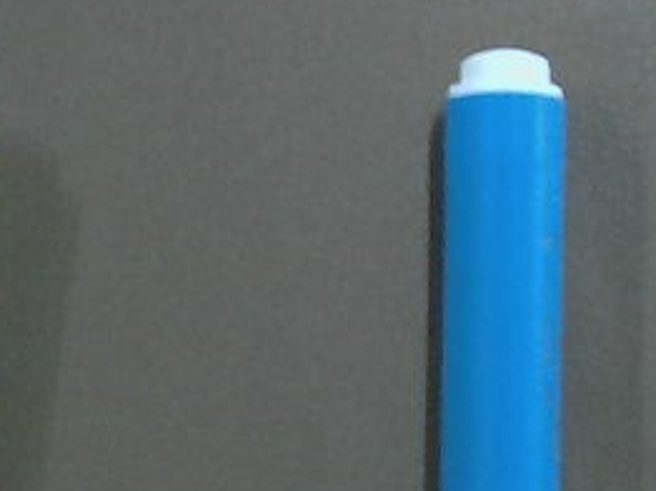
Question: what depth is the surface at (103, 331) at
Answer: 0.160 m

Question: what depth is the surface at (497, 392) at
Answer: 0.145 m

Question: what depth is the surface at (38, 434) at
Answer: 0.161 m

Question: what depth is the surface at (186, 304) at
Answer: 0.159 m

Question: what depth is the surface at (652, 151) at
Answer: 0.155 m

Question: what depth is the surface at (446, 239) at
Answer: 0.149 m

